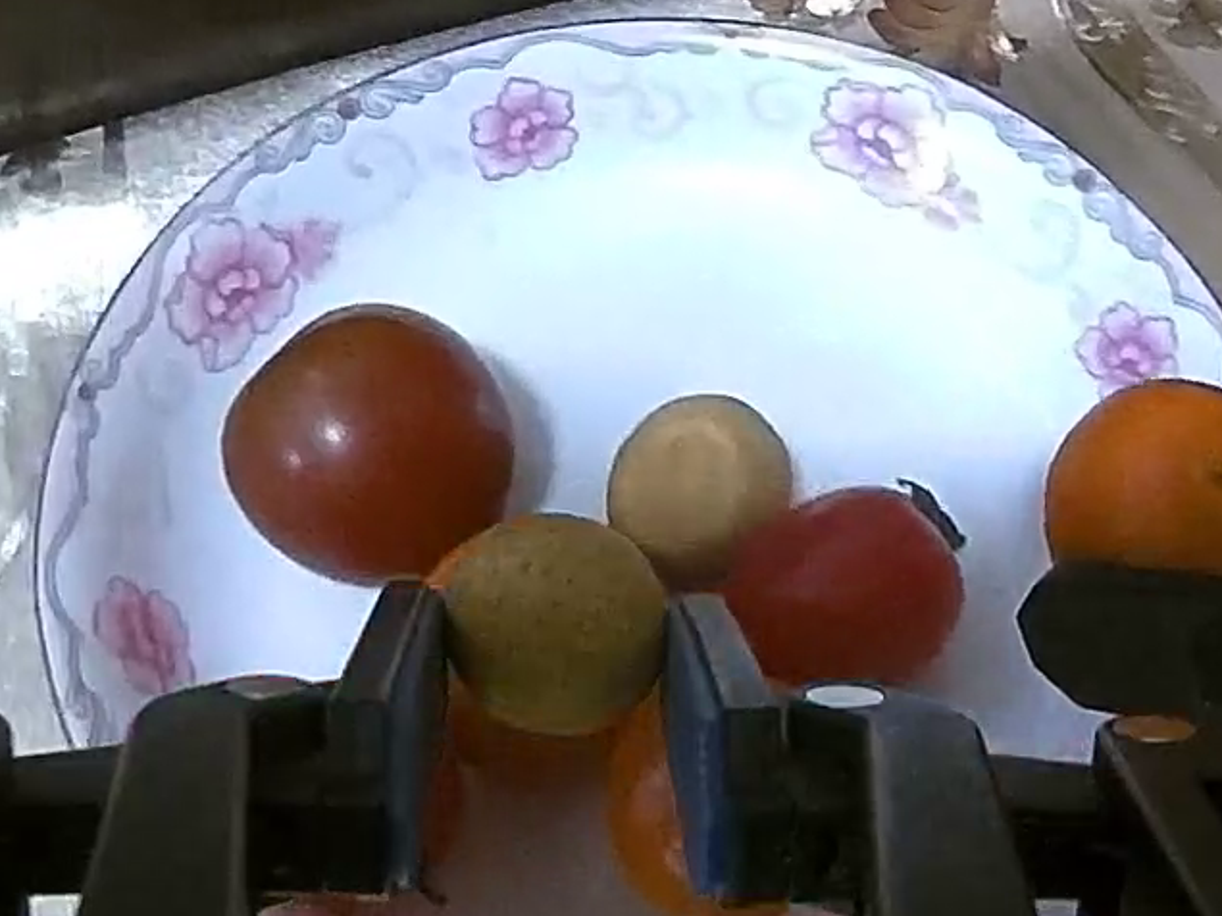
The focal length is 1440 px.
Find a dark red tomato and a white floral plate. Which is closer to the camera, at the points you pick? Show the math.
Dark red tomato: at (366, 451), depth ~ 18.7 cm
White floral plate: at (805, 226), depth ~ 24.7 cm
Comparison: 18.7 < 24.7
Answer: dark red tomato
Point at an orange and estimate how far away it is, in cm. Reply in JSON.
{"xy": [1169, 478], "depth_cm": 14.8}
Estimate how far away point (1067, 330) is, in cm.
22.4
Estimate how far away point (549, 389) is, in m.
0.23
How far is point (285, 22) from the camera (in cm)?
26.7
